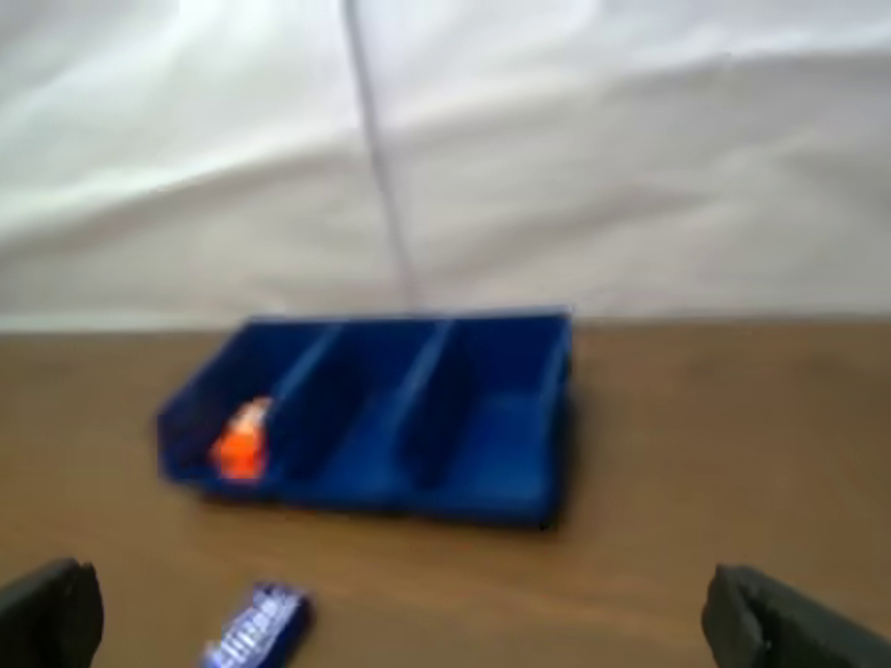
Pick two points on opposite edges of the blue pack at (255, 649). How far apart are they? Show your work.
Actual span ≈ 3.7 cm
Edges: (226, 632), (283, 666)
Apparent span = √((283 - 226)² + (666 - 632)²) = 66 px
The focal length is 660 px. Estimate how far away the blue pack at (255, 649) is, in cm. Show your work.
Depth = focal length · actual span / apparent span = 660 · 3.7 / 66 = 37.0 cm
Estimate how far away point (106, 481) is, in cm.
57.3
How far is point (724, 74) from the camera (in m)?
0.473
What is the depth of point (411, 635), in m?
0.375
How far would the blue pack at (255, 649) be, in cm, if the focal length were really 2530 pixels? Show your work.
Depth = focal length · actual span / apparent span = 2530 · 3.7 / 66 = 141.8 cm
